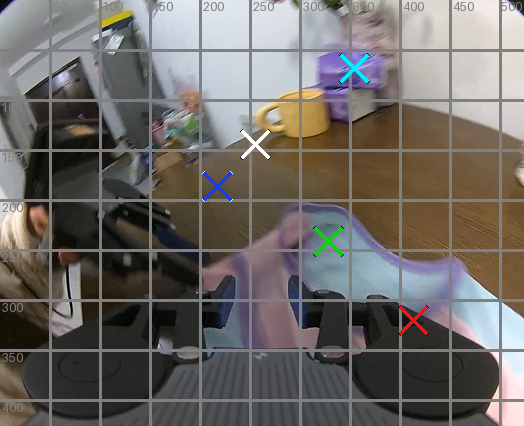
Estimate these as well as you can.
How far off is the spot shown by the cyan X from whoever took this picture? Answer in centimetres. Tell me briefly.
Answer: About 37.9 cm from the camera.
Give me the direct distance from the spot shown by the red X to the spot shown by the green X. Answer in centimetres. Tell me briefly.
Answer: 17.6 cm or so.
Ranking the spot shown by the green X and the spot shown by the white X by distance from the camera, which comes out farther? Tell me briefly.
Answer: Probably the spot shown by the white X.
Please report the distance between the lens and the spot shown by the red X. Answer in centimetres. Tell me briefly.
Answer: I'd say 6.6 cm.
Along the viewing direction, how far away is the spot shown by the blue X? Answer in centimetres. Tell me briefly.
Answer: 39.0 cm.
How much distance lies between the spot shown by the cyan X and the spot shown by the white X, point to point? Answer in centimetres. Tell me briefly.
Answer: 25.6 cm
